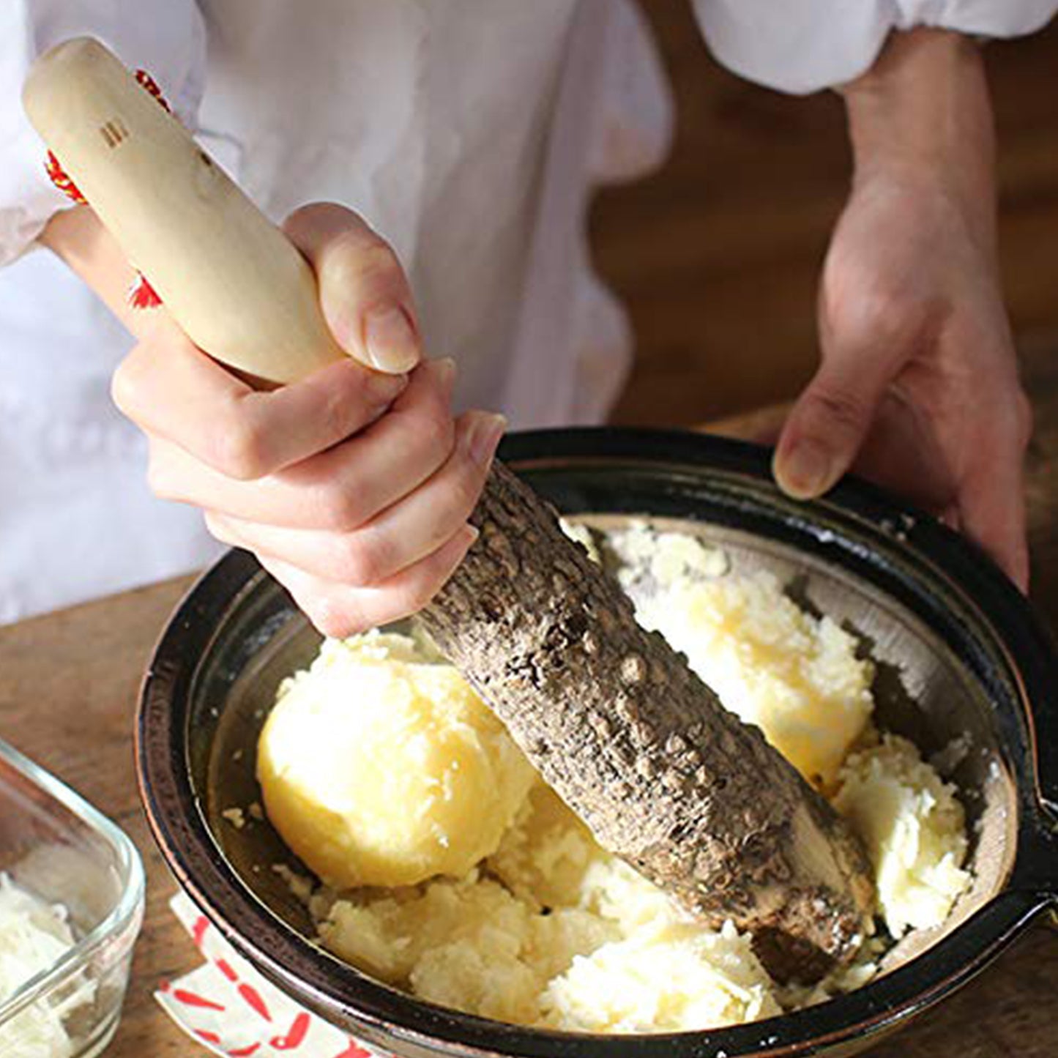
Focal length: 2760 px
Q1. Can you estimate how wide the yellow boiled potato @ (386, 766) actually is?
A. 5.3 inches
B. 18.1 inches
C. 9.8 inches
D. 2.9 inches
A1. D.

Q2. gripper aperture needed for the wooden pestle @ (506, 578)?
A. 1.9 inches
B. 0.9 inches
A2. A.

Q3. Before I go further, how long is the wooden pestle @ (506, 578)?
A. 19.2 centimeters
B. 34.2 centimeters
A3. B.

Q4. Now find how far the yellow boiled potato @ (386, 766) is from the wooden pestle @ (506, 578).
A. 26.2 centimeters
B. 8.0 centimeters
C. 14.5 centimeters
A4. B.

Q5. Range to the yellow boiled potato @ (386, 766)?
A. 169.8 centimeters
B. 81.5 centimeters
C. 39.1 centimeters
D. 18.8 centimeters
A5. B.

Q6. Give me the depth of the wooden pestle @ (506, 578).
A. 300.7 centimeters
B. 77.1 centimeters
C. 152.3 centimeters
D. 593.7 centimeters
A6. B.

